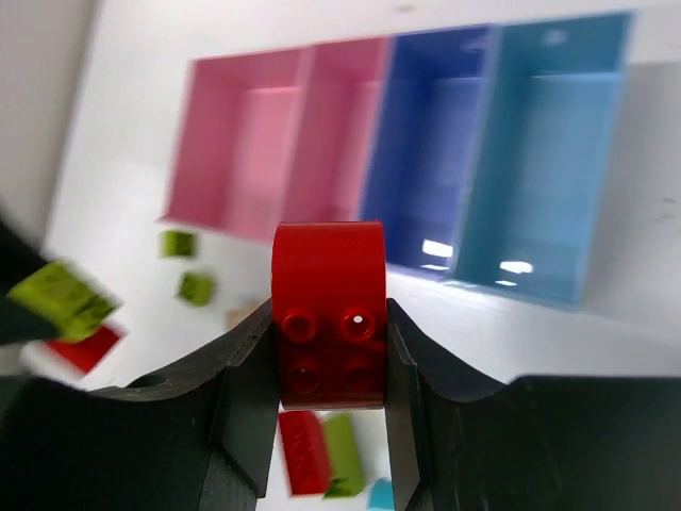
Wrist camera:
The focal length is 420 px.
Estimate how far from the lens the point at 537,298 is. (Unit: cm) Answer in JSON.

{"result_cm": 28.8}

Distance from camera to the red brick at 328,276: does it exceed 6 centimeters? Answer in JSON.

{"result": true}

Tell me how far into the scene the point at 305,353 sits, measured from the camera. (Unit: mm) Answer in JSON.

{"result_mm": 120}

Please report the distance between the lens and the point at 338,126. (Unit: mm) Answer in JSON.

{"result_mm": 384}

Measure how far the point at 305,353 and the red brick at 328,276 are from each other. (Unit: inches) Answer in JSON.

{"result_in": 0.9}

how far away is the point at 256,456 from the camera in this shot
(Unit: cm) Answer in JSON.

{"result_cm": 9.8}

